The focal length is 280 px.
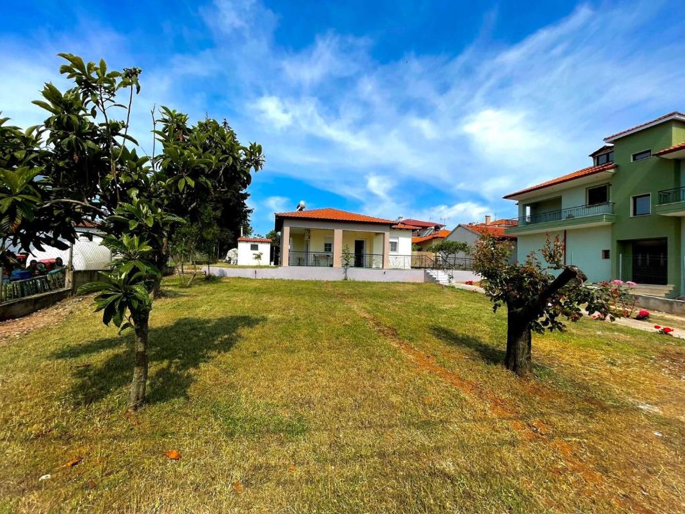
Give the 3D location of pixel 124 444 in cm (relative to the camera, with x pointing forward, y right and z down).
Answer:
(246, -188, 162)

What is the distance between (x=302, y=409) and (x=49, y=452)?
2.11 meters

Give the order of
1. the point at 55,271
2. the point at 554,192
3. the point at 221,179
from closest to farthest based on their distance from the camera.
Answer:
the point at 221,179 → the point at 55,271 → the point at 554,192

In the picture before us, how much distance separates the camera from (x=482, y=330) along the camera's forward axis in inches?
274

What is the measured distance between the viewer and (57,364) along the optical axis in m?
4.11

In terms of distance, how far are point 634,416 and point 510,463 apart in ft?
6.87

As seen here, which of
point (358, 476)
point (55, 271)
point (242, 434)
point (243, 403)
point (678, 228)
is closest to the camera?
point (358, 476)

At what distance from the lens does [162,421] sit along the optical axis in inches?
110

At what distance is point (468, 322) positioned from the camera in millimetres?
7652

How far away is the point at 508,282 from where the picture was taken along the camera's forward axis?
14.4 feet

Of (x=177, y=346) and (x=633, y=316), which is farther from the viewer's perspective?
(x=633, y=316)

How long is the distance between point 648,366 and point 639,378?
897mm

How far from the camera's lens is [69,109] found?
2.75 metres

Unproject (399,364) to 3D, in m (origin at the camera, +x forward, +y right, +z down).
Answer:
(4.50, 0.91, 1.70)

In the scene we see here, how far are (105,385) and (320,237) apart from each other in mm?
17501

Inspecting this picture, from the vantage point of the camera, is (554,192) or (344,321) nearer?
(344,321)

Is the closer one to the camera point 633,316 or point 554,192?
point 633,316

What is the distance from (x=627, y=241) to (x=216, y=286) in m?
22.3

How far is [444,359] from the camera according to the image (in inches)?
190

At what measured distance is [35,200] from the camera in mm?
2062

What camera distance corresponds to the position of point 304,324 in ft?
22.0

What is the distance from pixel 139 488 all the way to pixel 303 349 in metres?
3.16

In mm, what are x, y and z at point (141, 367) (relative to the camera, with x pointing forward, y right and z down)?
(2980, -2109, 1161)
